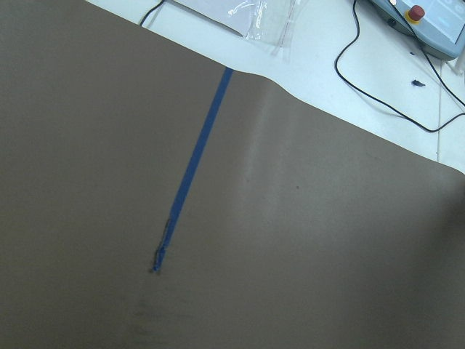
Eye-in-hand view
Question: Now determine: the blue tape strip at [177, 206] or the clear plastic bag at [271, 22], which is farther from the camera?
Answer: My answer is the clear plastic bag.

